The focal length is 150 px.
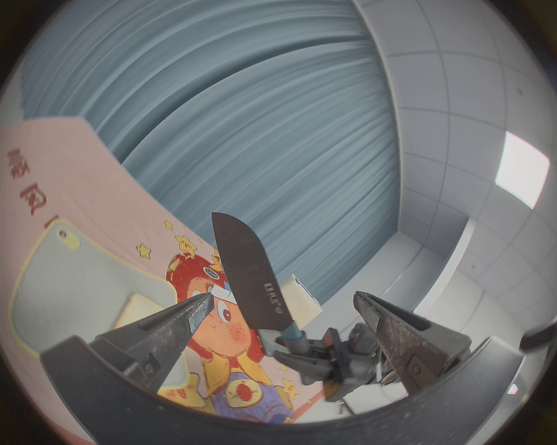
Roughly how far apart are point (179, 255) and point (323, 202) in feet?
4.060

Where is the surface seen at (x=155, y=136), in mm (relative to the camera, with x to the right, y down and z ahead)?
(-659, -465, 604)

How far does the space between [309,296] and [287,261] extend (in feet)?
2.924

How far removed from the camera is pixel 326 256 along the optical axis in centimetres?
178.5

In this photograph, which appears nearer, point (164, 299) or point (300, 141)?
point (164, 299)

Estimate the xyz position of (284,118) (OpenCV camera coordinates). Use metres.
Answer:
(0.042, -0.683, 0.869)

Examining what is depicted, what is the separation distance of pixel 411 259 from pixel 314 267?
2.072 m

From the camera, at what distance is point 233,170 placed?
91.2cm

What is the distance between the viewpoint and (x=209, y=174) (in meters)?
0.866

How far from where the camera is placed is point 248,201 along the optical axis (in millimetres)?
1059

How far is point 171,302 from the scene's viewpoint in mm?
240

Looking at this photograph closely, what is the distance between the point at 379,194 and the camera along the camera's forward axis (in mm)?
1709

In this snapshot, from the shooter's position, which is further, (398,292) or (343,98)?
(398,292)

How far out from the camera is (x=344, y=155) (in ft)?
3.925

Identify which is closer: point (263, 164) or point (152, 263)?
point (152, 263)

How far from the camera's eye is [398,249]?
2.416 m

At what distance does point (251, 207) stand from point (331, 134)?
0.856m
